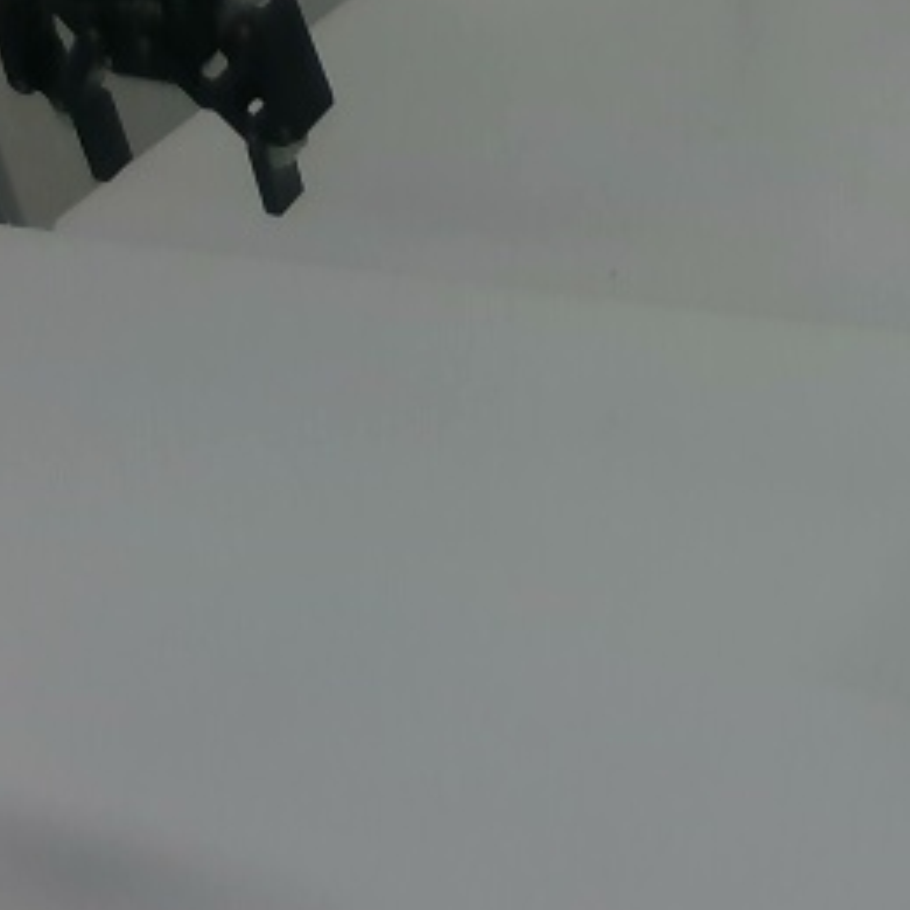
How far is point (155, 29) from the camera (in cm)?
85.8
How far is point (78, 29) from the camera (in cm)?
87.0
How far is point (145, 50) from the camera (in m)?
0.861
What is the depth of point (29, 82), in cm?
91.9
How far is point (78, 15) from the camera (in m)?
0.877
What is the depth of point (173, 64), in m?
0.862
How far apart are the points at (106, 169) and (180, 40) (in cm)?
10.7
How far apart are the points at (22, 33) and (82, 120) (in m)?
0.046
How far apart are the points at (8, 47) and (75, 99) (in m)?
0.035
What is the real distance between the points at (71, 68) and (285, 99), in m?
0.104
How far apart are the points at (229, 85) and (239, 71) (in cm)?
0.9
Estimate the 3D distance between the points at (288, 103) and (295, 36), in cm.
2.7
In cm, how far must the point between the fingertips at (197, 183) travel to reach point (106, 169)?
4.4
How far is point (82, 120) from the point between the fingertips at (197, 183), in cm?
5.6
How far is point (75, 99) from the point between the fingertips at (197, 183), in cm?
6.3
